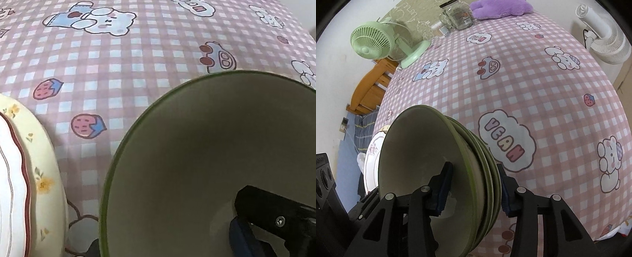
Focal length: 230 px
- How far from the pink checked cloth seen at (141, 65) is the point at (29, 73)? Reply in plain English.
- Estimated: 12.7 cm.
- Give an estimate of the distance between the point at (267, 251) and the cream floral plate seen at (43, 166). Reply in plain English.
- I'd say 12.8 cm.
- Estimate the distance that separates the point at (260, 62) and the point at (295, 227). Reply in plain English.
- It comes to 26.0 cm.
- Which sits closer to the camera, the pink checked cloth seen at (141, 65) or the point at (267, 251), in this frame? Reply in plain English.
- The point at (267, 251) is closer to the camera.
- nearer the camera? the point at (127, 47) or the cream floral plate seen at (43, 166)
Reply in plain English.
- The cream floral plate seen at (43, 166), it seems.
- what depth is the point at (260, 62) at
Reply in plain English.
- 28.3 cm, roughly.
